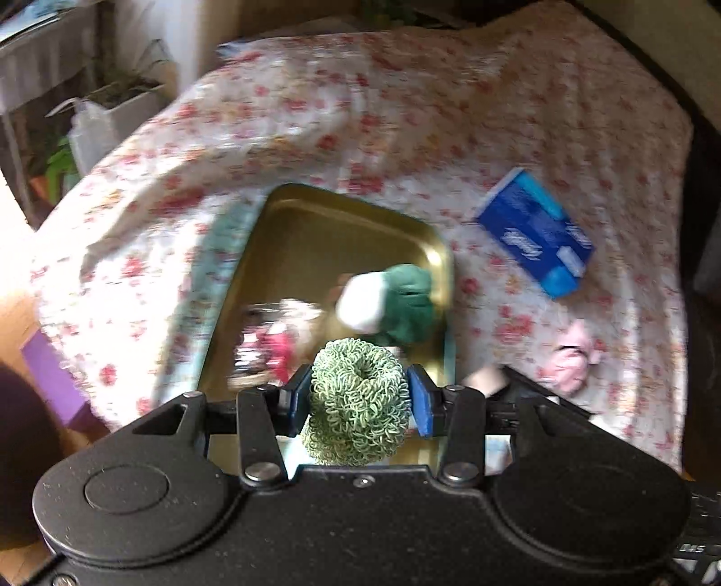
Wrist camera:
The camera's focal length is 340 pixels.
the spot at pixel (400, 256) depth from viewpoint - 14 inches.
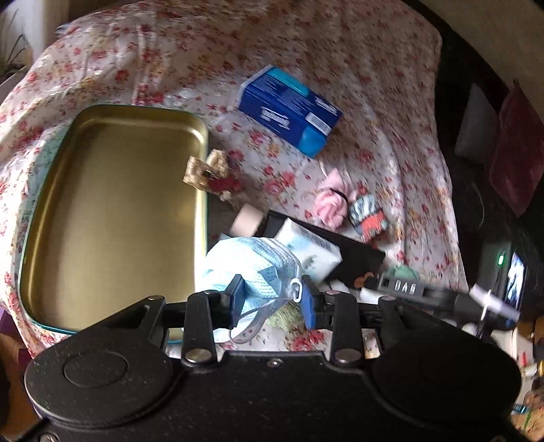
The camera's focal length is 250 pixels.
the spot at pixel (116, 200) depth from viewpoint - 10 inches.
